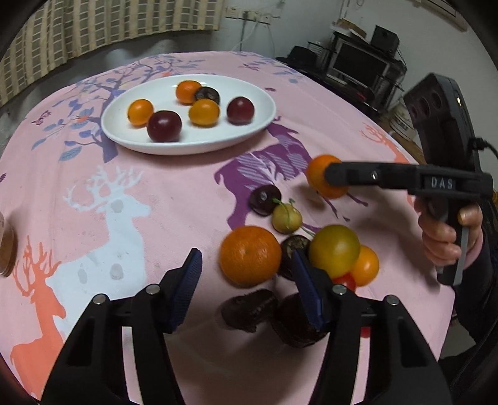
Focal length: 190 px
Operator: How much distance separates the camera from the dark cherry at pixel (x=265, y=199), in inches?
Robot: 6.5in
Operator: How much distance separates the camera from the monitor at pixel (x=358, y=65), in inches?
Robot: 37.8in
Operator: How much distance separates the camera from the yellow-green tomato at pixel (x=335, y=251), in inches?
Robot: 4.3in
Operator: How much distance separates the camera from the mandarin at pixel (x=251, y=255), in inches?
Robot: 4.8in
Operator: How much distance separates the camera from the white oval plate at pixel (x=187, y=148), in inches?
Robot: 6.7in
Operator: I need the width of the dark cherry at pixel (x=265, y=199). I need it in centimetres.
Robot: 2.5cm
